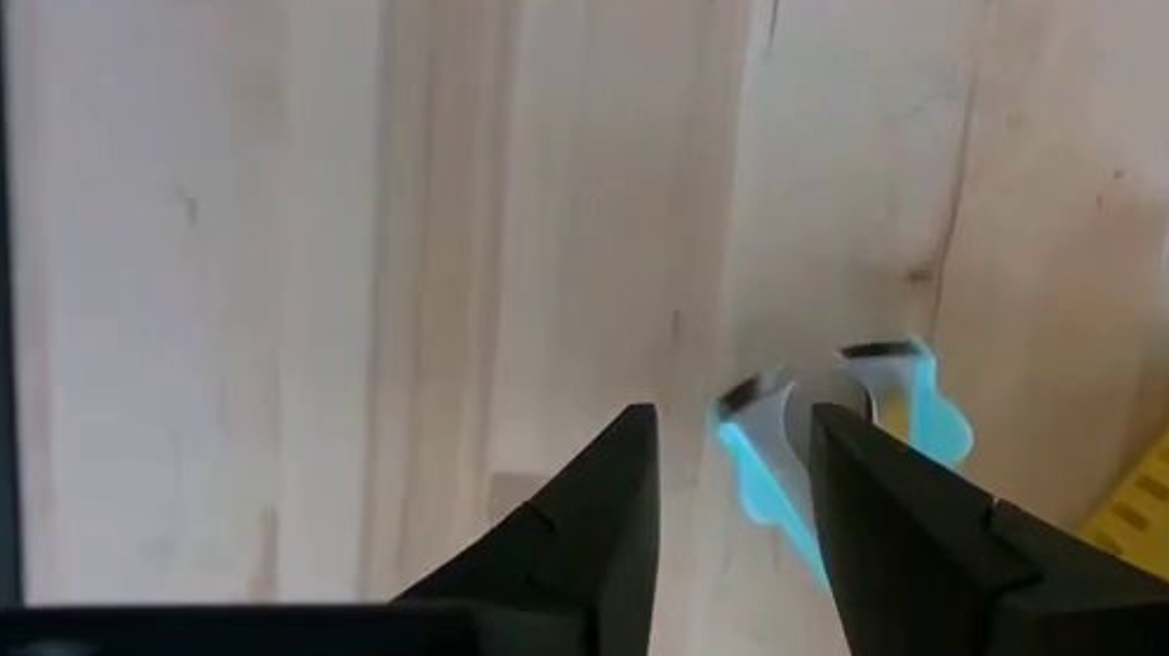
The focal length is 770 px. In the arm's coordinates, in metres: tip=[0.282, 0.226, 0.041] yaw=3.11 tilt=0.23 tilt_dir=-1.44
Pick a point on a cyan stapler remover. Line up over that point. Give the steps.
Cyan stapler remover: pixel (930, 417)
Going straight down, the gripper lands at: (739, 382)
Offset right in the picture ≈ 0.038 m
Offset up in the picture ≈ -0.007 m
Picture right, in the arm's axes = (cos(yaw), sin(yaw)) = (cos(3.11), sin(3.11)) = (-1.000, 0.032)
Picture up, in the arm's axes = (-sin(yaw), cos(yaw)) = (-0.032, -1.000)
Move = offset right · picture right + offset up · picture up = 0.038 · (-1.000, 0.032) + (-0.007) · (-0.032, -1.000) = (-0.038, 0.008) m
Target = tip + move = (0.282, 0.226) + (-0.038, 0.008) = (0.244, 0.234) m
Distance to move = √((-0.038)² + 0.008²) = 0.039 m
Lined up to begin with (within 0.02 m)? 0.039 ≥ 0.02, so no
